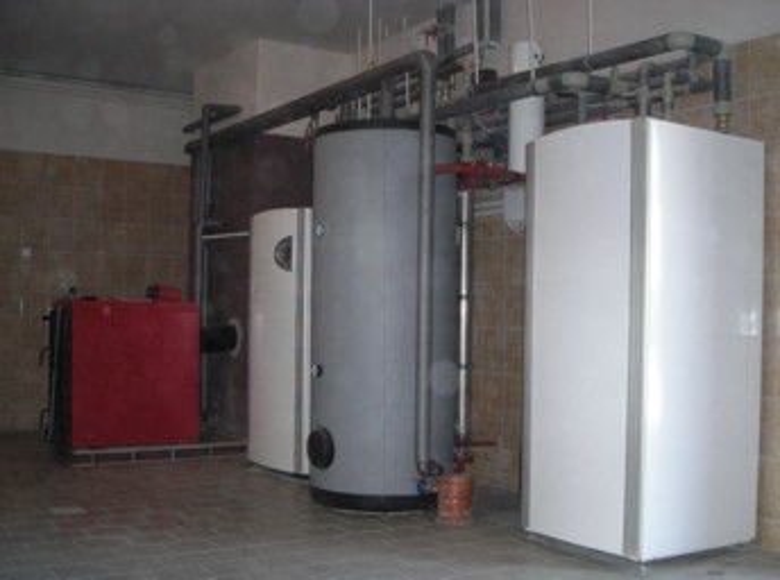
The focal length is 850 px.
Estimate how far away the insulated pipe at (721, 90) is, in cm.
384.9
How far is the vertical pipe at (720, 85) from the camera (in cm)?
384.9
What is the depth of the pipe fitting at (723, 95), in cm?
384.9
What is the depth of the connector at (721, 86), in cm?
384.9
